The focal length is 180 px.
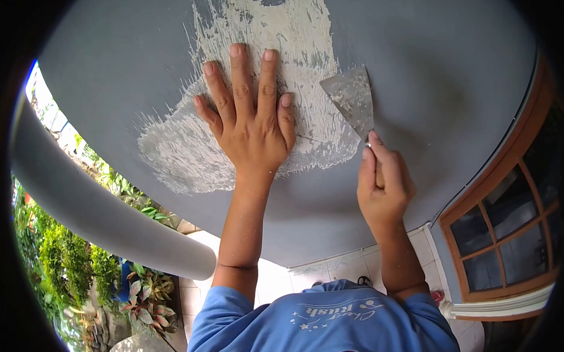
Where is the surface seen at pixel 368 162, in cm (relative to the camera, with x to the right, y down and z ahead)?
(10.2, -1.6, 19.9)

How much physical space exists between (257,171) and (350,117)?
13.5 centimetres

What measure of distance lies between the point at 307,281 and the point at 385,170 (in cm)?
131.4

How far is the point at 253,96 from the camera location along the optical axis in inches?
7.25

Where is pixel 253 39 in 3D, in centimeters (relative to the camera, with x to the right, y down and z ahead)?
(-2.9, -13.1, 13.8)

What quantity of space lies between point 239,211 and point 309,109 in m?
0.179

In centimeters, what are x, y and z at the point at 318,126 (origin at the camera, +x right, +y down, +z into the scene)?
(5.0, -6.9, 24.7)

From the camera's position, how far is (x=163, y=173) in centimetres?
26.5

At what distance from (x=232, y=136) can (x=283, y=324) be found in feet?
0.882

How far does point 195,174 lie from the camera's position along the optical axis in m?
0.284

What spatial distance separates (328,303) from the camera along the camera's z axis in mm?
252

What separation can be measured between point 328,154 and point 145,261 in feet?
5.052

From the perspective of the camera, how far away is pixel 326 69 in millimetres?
176

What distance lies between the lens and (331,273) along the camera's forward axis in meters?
1.224

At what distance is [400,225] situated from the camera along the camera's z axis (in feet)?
0.735

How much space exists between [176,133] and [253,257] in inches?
10.04

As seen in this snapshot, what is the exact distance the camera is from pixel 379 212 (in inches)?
7.94

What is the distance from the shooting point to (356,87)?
0.185 meters
